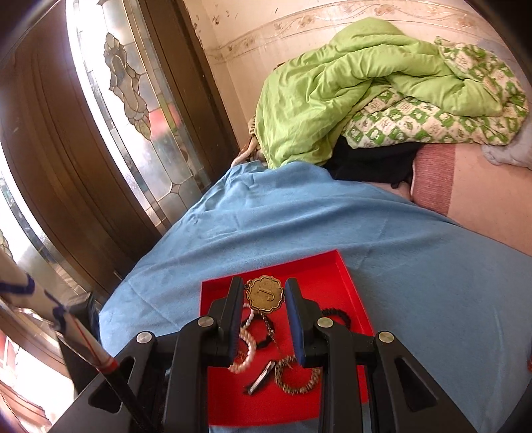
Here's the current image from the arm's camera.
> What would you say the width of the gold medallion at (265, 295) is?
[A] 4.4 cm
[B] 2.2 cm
[B]
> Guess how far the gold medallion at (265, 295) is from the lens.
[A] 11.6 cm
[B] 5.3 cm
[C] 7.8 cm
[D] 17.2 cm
[A]
